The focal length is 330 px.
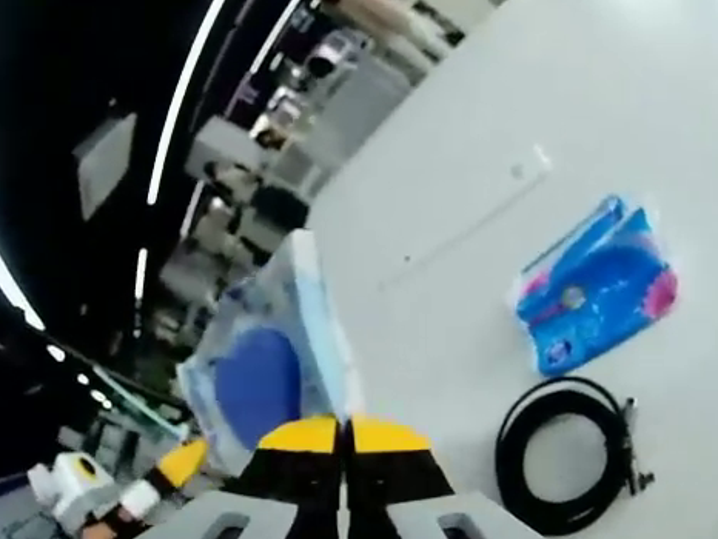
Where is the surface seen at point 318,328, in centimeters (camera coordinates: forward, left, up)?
(11.5, 1.4, -2.1)

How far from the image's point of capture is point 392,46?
2180 millimetres

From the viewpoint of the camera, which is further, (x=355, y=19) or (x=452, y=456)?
(x=355, y=19)

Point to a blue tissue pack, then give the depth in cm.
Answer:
(589, 284), 20.2 cm

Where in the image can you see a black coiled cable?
(567, 453)

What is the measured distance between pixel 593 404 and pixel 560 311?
0.267 feet

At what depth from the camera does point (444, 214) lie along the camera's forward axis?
0.437m

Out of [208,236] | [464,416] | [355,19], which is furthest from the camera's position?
[208,236]

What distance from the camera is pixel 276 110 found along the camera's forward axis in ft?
10.134

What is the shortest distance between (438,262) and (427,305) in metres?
0.058

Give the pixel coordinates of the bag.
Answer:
(264, 368)

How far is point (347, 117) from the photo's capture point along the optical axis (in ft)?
3.316

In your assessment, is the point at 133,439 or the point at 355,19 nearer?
the point at 355,19

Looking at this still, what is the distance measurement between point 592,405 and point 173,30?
14.244 feet

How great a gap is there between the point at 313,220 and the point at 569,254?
0.883 metres

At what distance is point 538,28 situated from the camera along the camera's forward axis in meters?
0.395

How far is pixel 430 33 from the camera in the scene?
6.833ft

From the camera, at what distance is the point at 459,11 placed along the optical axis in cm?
201.9

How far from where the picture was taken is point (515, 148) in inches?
14.20

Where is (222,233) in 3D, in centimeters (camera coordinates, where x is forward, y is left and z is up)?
(431.5, 191.7, 51.5)
